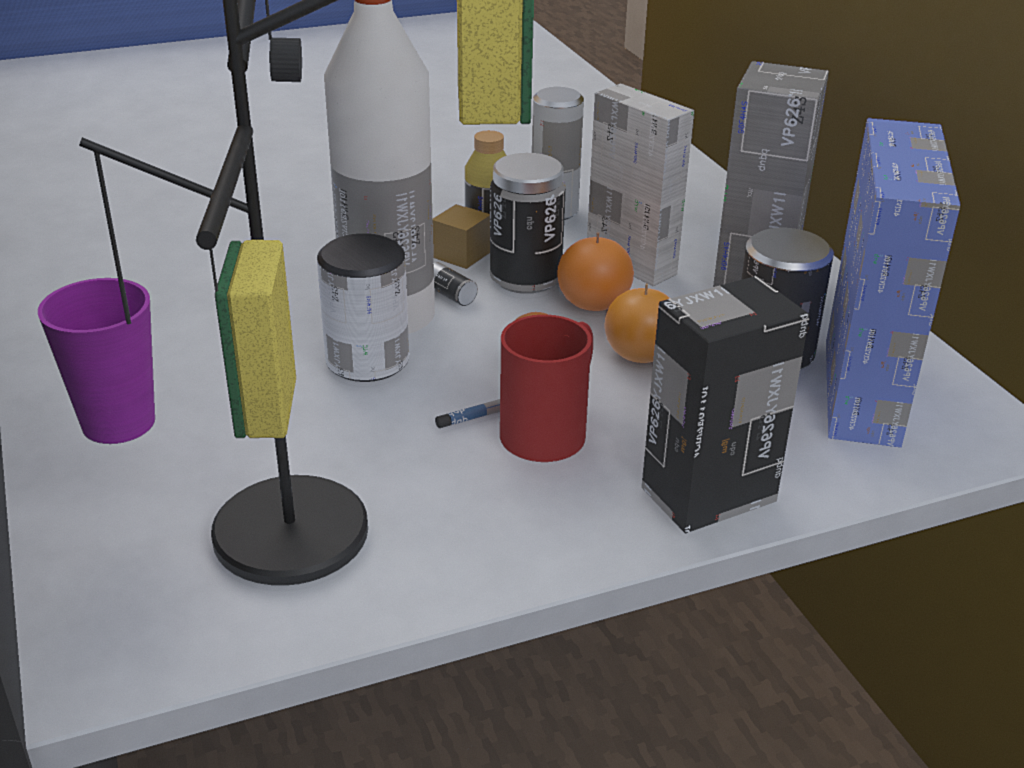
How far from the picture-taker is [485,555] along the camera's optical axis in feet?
2.881

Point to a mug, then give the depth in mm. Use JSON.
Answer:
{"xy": [544, 387], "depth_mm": 929}

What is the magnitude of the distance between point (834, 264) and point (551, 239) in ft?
1.003

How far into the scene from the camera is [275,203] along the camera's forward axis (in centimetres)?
134.8

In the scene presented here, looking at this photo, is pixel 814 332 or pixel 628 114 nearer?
pixel 814 332

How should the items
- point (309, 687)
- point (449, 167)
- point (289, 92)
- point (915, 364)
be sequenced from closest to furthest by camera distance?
point (309, 687)
point (915, 364)
point (449, 167)
point (289, 92)

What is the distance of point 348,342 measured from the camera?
1034 mm

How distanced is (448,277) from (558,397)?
0.896ft

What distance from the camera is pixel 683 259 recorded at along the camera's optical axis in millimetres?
1253

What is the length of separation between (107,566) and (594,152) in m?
0.608

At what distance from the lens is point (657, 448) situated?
905 millimetres

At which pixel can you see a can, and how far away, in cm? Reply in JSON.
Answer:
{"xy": [560, 136], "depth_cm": 126.3}

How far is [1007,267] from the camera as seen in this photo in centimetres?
138.2

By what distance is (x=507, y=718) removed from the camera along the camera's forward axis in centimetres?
178.6

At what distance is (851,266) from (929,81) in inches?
22.52

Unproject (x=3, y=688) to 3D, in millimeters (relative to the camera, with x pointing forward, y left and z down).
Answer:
(689, 287, 172)

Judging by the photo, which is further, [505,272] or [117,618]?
[505,272]

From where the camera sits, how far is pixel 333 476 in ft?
3.119

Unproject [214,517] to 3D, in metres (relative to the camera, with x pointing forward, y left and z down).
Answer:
(0.891, 0.217, 0.097)
